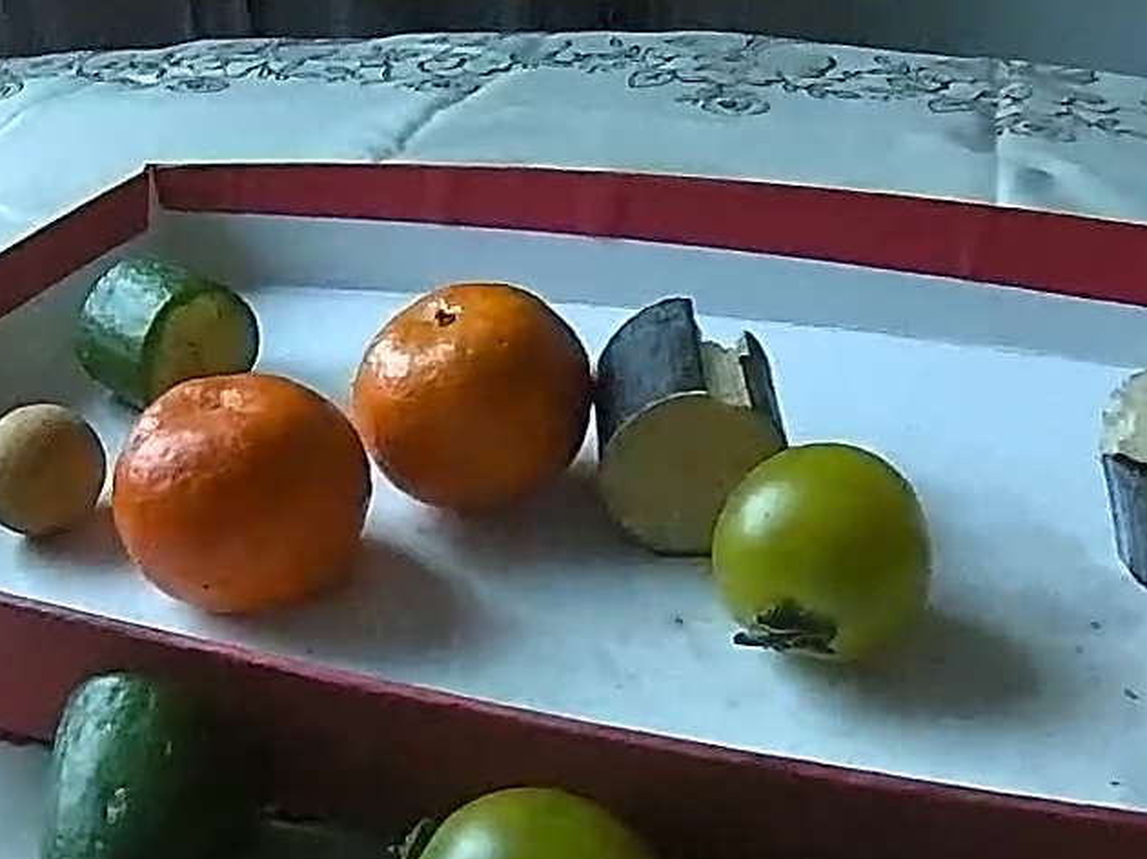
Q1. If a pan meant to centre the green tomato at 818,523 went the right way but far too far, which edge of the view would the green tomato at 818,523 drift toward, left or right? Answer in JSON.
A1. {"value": "left"}

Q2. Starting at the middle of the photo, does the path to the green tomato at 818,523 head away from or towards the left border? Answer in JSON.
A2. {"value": "away from"}

